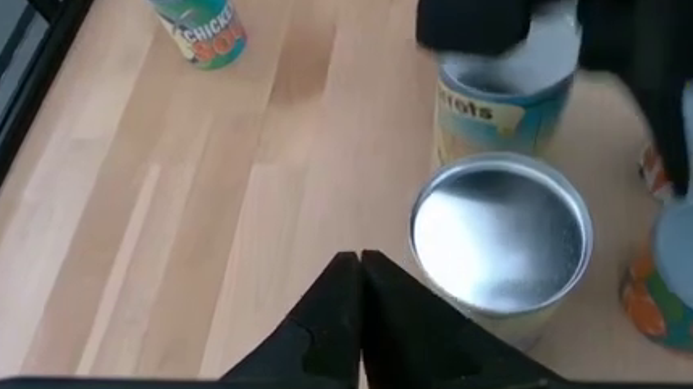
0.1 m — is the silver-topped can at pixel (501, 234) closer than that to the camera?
no
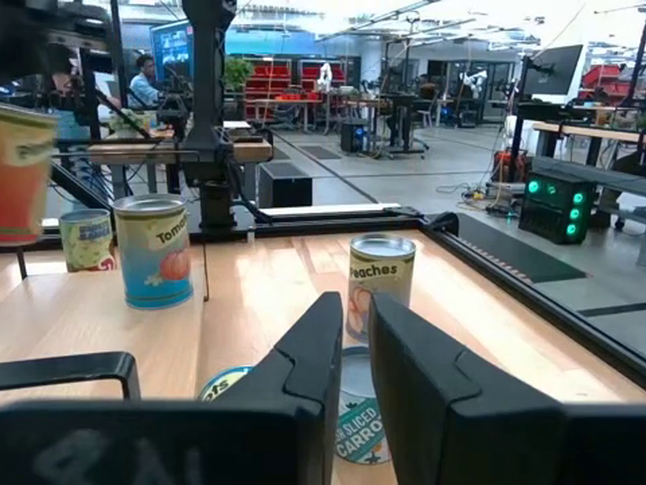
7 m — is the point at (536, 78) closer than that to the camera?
yes
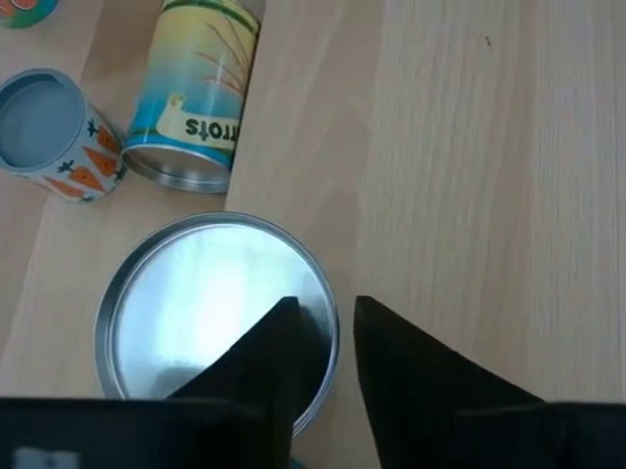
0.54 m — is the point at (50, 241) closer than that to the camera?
yes
